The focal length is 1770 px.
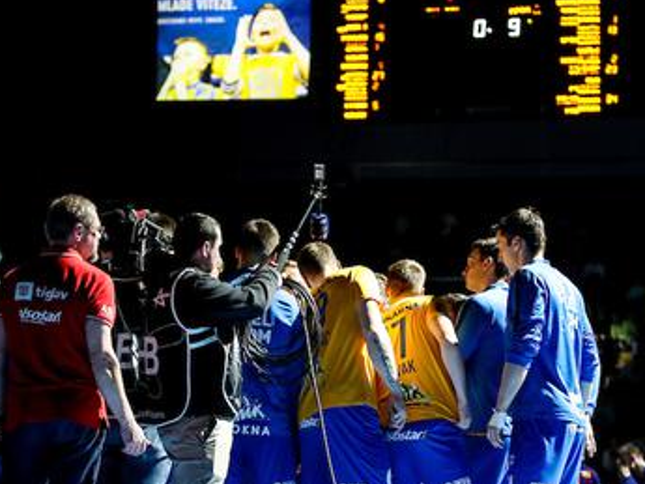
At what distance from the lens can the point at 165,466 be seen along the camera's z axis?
8.65 metres

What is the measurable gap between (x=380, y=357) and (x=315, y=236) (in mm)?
1192

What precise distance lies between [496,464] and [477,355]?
0.59 metres

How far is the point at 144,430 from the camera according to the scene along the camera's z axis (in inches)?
338

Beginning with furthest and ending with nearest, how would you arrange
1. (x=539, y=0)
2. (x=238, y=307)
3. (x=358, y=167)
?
(x=358, y=167) > (x=539, y=0) > (x=238, y=307)

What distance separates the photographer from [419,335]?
31.1 feet

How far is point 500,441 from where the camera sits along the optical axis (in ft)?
29.0

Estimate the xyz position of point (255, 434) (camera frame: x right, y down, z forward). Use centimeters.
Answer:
(-35, 101, 930)

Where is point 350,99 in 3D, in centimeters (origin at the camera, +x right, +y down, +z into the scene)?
(30, -152, 1899)

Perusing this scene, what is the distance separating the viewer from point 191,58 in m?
20.6

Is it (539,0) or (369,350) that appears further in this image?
(539,0)

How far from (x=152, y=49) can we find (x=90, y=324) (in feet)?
43.0

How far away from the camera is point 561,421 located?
8971mm

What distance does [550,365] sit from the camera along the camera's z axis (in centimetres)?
903

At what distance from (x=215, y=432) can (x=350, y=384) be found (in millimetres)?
1005

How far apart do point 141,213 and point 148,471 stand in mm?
1422

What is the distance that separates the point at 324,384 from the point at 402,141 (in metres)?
17.7

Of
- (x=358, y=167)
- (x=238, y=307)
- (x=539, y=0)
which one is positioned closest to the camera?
(x=238, y=307)

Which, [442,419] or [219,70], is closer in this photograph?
[442,419]

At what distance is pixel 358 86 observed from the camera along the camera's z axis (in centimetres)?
1895

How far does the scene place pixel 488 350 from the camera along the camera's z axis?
9.40 meters

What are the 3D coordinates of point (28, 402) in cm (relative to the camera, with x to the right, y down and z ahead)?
(-132, 73, 807)
